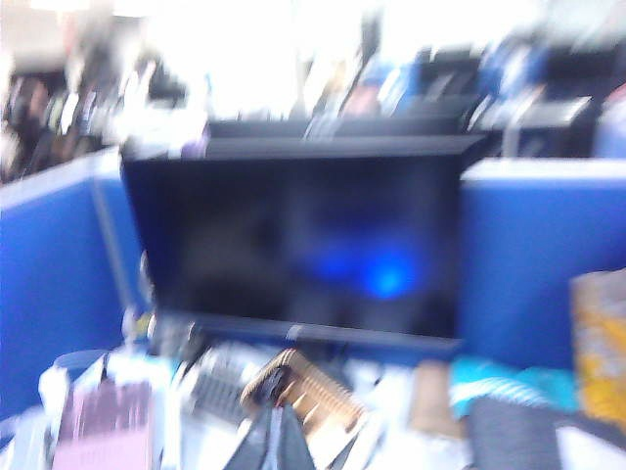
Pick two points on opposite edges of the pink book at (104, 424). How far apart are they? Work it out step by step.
Physical size ≈ 15.6 cm
Edge pixels: (61, 424), (151, 424)
Size in pixels = 151 − 61 = 90 px
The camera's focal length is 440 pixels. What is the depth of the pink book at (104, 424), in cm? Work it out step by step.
Depth = focal length × physical size ÷ size in pixels = 440 × 15.6 ÷ 90 = 76.3 cm
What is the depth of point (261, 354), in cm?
108.9
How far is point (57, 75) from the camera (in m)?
3.455
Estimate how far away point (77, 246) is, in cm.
104.9
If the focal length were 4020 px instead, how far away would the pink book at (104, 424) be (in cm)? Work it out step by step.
Depth = focal length × physical size ÷ size in pixels = 4020 × 15.6 ÷ 90 = 696.8 cm
